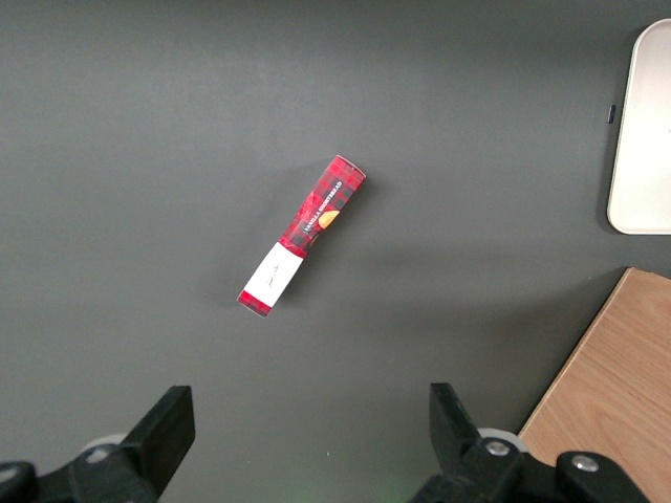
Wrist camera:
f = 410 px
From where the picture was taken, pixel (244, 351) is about 23.5 in away.
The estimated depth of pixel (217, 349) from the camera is 23.4 in.
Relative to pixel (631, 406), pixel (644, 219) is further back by 3.0 in.
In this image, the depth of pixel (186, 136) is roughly 20.6 in.
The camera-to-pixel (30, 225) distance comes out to 21.5 in.
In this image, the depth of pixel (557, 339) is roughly 23.6 in.
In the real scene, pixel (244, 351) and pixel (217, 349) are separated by 1.6 in, point to point.
